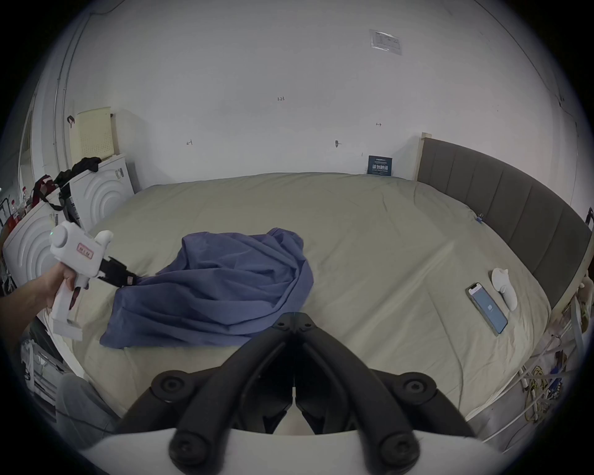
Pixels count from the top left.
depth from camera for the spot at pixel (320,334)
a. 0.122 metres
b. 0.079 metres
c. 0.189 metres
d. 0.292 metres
b.
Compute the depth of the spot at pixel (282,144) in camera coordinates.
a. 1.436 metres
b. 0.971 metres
b.
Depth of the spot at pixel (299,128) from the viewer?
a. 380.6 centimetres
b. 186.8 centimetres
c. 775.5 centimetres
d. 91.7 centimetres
d.
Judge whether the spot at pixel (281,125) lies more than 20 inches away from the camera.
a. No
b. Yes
b.
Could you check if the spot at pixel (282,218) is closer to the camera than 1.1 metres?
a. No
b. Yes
b.
